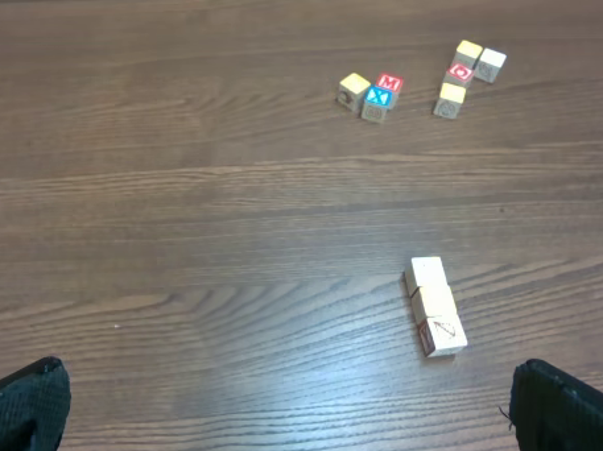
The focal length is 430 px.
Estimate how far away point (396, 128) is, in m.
0.555
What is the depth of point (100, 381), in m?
0.387
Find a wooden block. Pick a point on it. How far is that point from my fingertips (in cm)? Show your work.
Where the fingertips would meet: at (281, 382), depth ≈ 9.5 cm
Wooden block: at (355, 85), depth ≈ 55.2 cm
Ahead = object depth - fingertip depth = 55.2 - 9.5 = 45.7 cm
Right of the fingertips ≈ 9.1 cm
Down from the fingertips ≈ -22.1 cm
Total distance = √(ahead² + right² + down²) = √(45.7² + 9.1² + (-22.1)²) = 51.6 cm
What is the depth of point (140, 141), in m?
0.532
